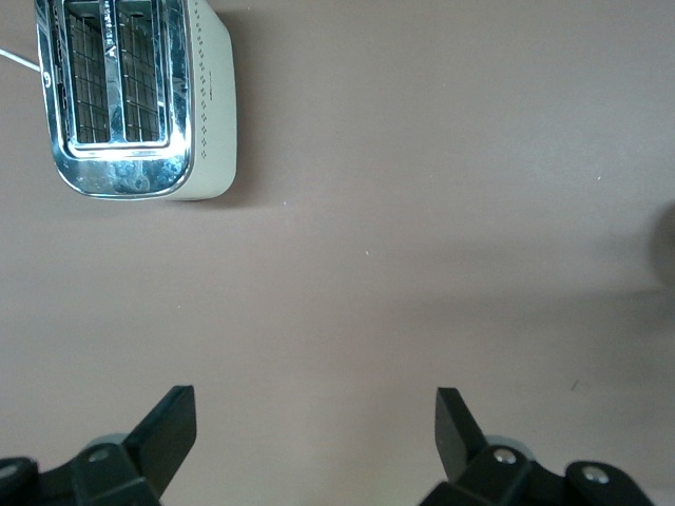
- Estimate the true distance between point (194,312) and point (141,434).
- 53.4cm
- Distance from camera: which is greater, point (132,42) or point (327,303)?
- point (327,303)
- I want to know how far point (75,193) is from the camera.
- 60.5cm
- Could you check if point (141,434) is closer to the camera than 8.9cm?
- no
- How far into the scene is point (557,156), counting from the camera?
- 56.9cm
